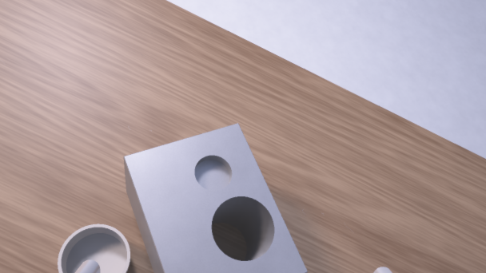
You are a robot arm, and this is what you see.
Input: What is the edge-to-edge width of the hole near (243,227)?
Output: 4 cm
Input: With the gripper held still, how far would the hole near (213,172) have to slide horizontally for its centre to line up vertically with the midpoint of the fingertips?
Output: 9 cm
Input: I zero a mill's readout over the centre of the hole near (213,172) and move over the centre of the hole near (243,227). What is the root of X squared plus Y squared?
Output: 4 cm
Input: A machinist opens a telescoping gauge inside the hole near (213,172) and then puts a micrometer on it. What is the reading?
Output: 3 cm
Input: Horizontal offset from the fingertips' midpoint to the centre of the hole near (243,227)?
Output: 6 cm
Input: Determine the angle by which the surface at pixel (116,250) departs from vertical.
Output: 90°
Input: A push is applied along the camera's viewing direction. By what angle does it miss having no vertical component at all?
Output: 60°
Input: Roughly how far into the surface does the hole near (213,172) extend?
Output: 1 cm
